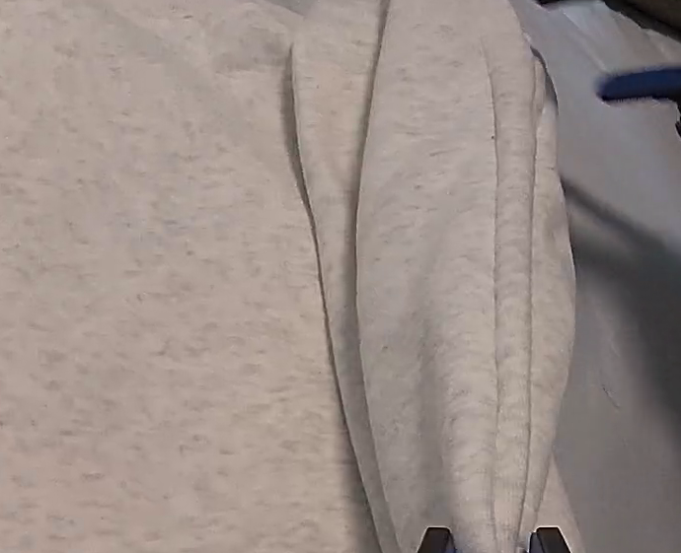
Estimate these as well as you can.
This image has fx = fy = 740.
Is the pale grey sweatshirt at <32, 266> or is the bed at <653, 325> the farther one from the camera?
The more distant is the bed.

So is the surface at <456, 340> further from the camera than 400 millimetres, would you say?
Nope

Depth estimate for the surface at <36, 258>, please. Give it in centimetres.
Close to 23 centimetres.

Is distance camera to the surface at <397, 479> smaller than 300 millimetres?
Yep

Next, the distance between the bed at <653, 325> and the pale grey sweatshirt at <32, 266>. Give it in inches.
My estimate is 11 inches.

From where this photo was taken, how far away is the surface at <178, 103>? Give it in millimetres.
Somewhere near 299 millimetres.

